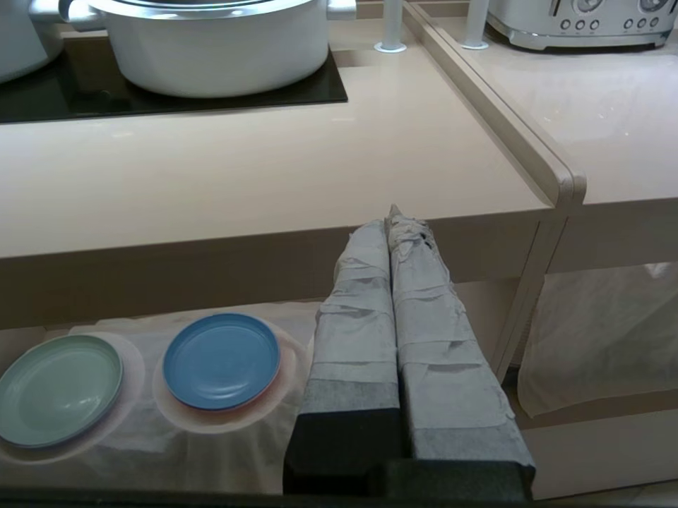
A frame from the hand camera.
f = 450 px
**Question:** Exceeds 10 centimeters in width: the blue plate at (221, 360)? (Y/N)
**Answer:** Y.

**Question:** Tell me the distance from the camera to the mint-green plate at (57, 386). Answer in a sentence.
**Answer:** Its depth is about 74.2 centimeters.

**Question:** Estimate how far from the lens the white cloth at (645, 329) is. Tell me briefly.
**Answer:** 77.4 centimeters, roughly.

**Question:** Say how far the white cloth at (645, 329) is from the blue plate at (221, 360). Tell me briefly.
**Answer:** Around 73.2 centimeters.

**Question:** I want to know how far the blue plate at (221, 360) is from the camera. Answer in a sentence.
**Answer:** That's 77.5 centimeters.

